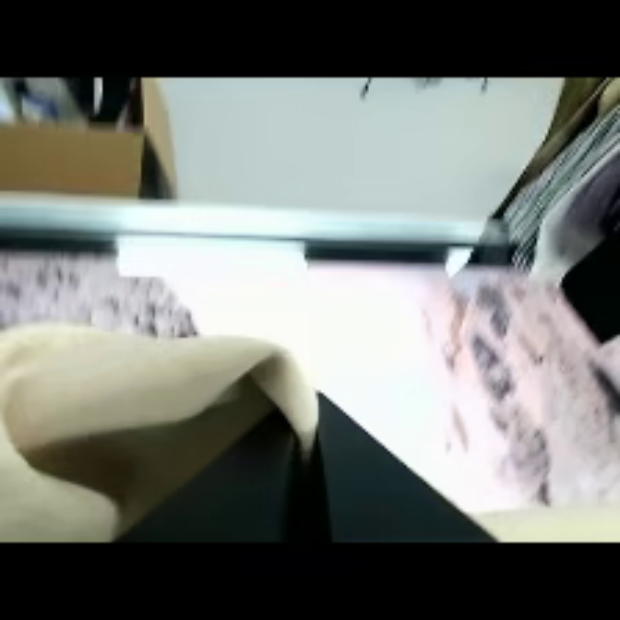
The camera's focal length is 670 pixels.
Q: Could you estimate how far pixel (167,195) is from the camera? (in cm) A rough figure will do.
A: Pixel (167,195) sits about 116 centimeters away.
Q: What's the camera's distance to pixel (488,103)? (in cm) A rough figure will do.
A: Somewhere near 147 centimeters.
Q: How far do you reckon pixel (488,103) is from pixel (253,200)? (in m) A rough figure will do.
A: Somewhere around 0.61 meters.
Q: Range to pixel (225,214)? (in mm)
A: The camera is 1066 millimeters from pixel (225,214).
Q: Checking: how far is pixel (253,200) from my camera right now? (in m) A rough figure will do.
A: Pixel (253,200) sits about 1.26 meters away.
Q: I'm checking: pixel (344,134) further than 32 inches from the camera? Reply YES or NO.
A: YES
